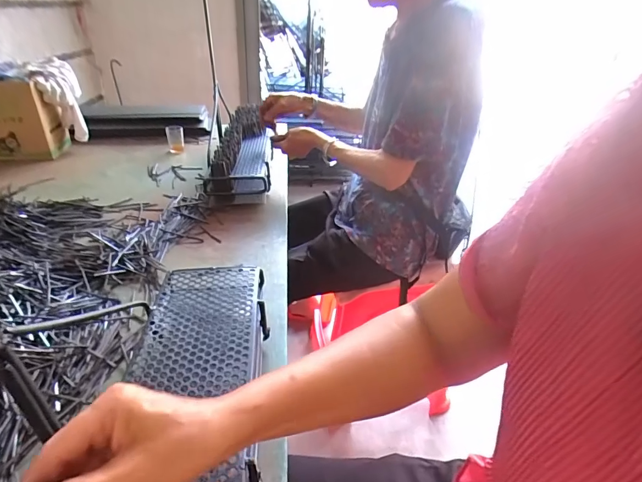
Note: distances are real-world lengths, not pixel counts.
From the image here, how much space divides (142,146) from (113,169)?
0.583 feet

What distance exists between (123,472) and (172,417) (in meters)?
0.038

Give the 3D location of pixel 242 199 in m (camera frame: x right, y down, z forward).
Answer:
(-0.197, -0.102, 0.941)

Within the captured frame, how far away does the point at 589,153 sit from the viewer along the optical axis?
0.237 metres

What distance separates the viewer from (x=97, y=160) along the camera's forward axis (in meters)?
1.212

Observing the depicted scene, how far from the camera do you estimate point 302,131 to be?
3.114 feet

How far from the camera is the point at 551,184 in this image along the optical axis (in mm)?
249

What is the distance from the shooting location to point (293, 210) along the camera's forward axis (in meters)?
1.135

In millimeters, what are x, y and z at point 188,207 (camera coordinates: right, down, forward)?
(-325, -81, 921)

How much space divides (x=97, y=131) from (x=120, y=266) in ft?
2.914

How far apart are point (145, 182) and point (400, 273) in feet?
2.546

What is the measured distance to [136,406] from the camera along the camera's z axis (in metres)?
0.232

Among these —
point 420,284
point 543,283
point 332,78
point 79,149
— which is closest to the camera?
point 543,283

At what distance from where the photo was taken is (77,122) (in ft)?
4.213

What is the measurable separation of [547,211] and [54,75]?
144.2cm

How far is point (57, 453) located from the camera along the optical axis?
0.208 metres

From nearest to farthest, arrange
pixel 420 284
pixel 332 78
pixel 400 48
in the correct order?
pixel 400 48, pixel 420 284, pixel 332 78

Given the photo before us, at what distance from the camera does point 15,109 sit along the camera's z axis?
1147mm

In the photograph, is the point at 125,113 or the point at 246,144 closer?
the point at 246,144

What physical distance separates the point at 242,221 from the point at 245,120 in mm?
469

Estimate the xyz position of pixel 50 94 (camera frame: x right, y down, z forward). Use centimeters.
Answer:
(-88.7, -48.0, 118.5)

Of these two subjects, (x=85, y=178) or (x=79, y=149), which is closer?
(x=85, y=178)

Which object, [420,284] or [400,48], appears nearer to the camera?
[400,48]
